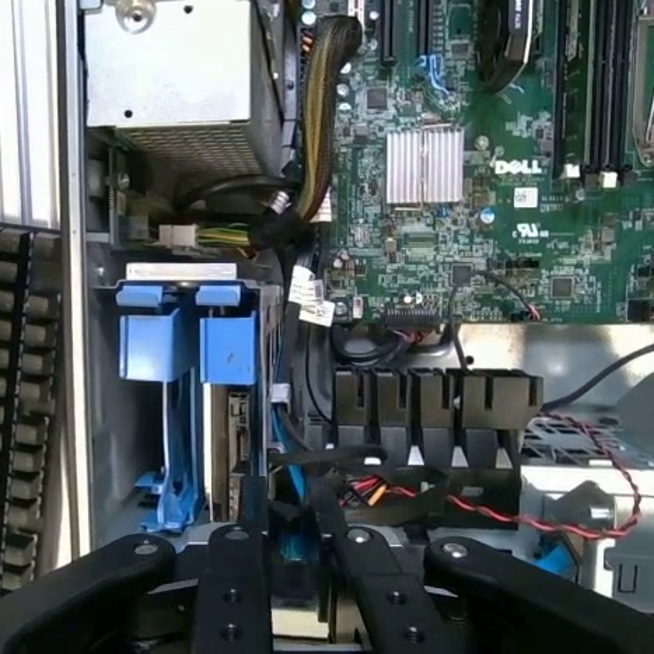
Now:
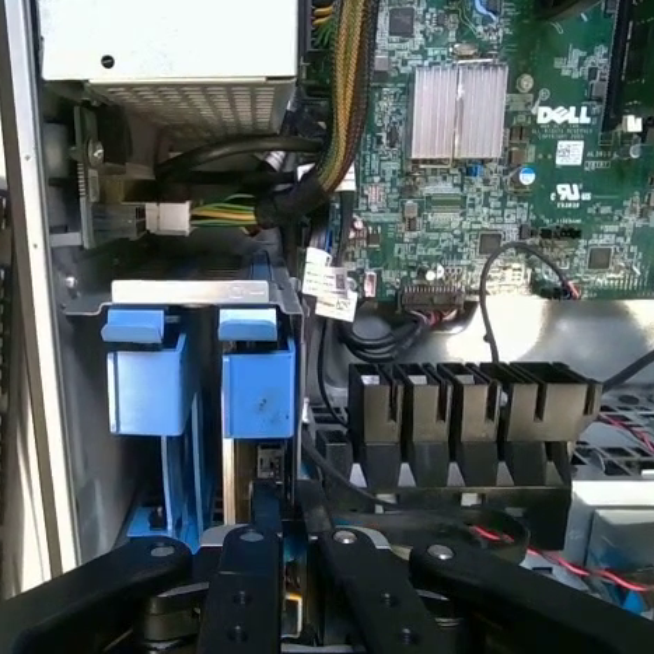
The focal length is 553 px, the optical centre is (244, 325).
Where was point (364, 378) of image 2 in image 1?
[338, 372]
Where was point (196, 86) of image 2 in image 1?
[188, 129]
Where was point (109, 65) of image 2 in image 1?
[129, 116]
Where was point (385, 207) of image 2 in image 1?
[369, 244]
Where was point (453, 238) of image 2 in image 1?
[428, 269]
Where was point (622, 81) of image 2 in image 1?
[563, 139]
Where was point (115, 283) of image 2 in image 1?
[129, 265]
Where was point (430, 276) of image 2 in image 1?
[408, 300]
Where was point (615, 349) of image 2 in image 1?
[589, 372]
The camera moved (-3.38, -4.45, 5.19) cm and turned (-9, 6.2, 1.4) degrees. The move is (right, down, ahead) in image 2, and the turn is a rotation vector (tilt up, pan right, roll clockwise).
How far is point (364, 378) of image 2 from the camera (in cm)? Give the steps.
Same point in image 1: (338, 372)
Lens distortion: small
Corrected for the turn = (338, 372) rotated by (9, -6.2, -1.4) degrees = (277, 283)
Shift in y = 283 − 378 = -95 px
Pixels from centre = 283 − 325 = -42 px
Depth = (focal length × move down − pixels from centre × move ahead) ÷ shift = (553 × (-4.45) − (-42) × 5.19) ÷ (-95) = (-2460.85 − (-217.98)) ÷ (-95) = -2242.87 ÷ (-95) = 23.6 cm
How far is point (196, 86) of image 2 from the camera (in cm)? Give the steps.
Same point in image 1: (188, 129)
Lens distortion: small
Corrected for the turn = (188, 129) rotated by (9, -6.2, -1.4) degrees = (114, 22)
Shift in x = 114 − 196 = -82 px
Pixels from centre = 114 − 244 = -130 px
Depth = (focal length × move right − pixels from centre × move ahead) ÷ shift = (553 × (-3.38) − (-130) × 5.19) ÷ (-82) = (-1869.14 − (-674.7)) ÷ (-82) = -1194.44 ÷ (-82) = 14.6 cm
